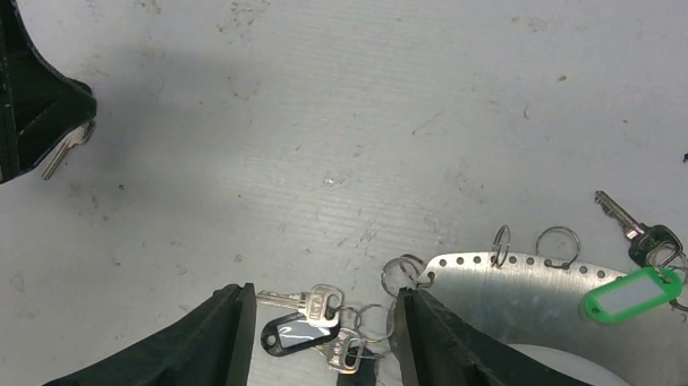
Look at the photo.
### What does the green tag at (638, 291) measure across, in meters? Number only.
0.020

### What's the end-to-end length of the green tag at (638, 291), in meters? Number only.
0.049

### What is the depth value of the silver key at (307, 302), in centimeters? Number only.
29.2

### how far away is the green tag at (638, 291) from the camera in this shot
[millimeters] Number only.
255

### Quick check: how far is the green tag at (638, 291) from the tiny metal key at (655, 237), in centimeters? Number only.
3.4

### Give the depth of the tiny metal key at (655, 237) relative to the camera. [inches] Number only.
10.4

